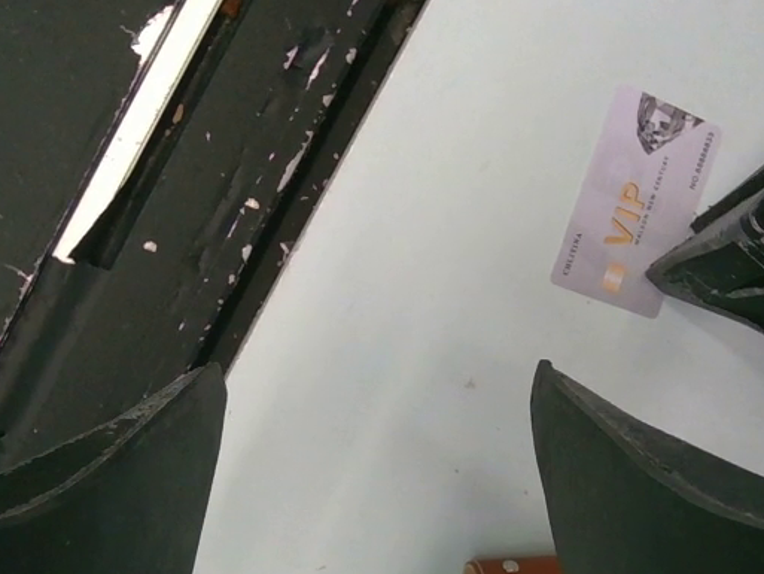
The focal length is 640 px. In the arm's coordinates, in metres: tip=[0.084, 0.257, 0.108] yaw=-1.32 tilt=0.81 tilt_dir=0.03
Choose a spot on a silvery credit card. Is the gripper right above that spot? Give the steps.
Silvery credit card: at (654, 151)
Going straight down, the gripper lands at: (319, 324)
Offset right in the image: about 0.140 m
Offset up in the image: about 0.067 m
Image right, in the arm's axes = (cos(yaw), sin(yaw)) = (cos(-1.32), sin(-1.32)) = (0.248, -0.969)
Image up, in the arm's axes = (-sin(yaw), cos(yaw)) = (0.969, 0.248)
Move = offset right * image right + offset up * image up = 0.140 * (0.248, -0.969) + 0.067 * (0.969, 0.248) = (0.100, -0.119) m
Target = tip + move = (0.084, 0.257) + (0.100, -0.119) = (0.184, 0.138) m
Length of the move = sqrt(0.100^2 + (-0.119)^2) = 0.155 m
Lined up (within 0.02 m)? 0.155 >= 0.02, so no
